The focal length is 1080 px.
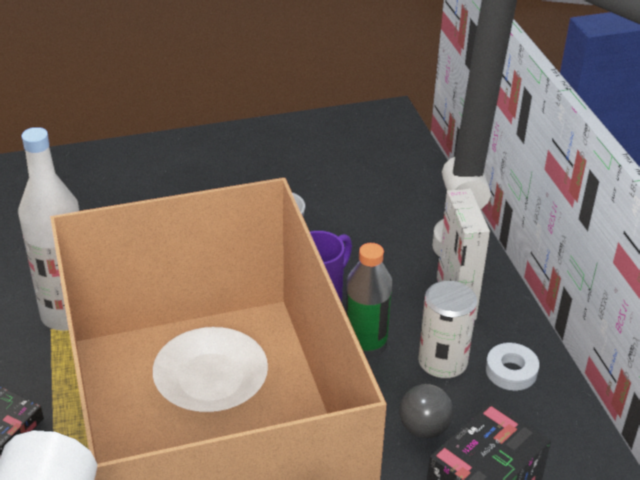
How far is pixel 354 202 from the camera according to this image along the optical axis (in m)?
1.718

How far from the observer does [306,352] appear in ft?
4.724

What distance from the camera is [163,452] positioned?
1.056 meters

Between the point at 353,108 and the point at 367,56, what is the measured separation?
160.9cm

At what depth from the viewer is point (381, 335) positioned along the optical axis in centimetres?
144.0

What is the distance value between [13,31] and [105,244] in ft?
7.945

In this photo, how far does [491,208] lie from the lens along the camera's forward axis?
181.5cm

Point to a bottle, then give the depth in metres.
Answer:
(39, 226), 1.369 metres

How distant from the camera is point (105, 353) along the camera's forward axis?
1.453 m

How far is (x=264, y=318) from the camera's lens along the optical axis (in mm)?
1509

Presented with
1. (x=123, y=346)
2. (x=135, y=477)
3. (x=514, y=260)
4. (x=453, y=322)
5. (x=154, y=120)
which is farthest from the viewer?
(x=154, y=120)

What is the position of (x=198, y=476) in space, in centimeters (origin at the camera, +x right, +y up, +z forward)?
(-12.3, -24.0, 109.4)

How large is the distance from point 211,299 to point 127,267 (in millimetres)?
137

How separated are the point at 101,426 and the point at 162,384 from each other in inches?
3.65

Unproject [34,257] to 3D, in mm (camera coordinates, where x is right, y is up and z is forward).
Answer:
(-373, -23, 1410)

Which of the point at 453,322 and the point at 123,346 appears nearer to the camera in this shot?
the point at 453,322

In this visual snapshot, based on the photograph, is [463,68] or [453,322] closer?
[453,322]

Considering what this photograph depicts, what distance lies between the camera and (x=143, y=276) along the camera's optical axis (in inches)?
56.32
